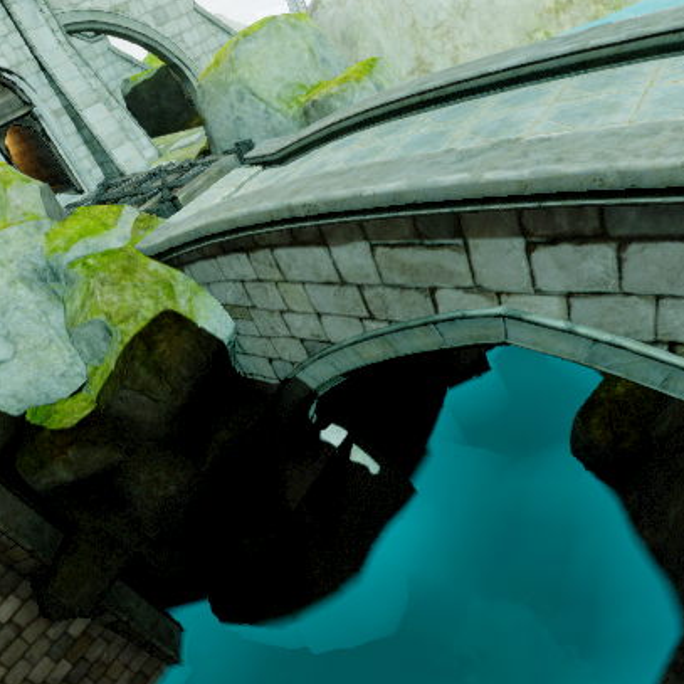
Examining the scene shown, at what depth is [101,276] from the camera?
760 centimetres

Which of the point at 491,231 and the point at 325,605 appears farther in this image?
the point at 325,605

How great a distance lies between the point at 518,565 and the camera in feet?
41.0

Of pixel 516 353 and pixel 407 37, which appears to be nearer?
pixel 516 353

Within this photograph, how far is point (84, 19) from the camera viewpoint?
1319 cm

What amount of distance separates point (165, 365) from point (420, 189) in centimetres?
437

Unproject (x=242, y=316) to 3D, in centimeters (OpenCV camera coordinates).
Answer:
(-148, -38, 790)

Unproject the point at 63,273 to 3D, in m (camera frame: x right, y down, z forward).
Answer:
(-4.23, -1.05, 7.93)

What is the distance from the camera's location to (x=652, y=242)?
407 centimetres

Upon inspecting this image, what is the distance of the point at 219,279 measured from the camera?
24.9 ft

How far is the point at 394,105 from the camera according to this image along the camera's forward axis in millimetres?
7725

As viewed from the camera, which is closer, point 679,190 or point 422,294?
point 679,190

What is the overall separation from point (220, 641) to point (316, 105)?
1184 centimetres

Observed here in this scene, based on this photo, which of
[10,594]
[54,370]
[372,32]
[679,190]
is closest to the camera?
[679,190]

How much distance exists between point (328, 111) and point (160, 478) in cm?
728

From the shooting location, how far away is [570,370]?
1488 centimetres

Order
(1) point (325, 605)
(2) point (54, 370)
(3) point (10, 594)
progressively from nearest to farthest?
(2) point (54, 370) → (3) point (10, 594) → (1) point (325, 605)

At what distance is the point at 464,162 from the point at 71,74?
1228cm

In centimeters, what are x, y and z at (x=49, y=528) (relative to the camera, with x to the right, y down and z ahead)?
(-520, 330, 936)

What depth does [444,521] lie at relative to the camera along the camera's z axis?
42.2ft

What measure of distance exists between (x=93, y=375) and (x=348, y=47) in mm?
39788

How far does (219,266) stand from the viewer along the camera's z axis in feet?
24.1

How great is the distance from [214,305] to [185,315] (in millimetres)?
475
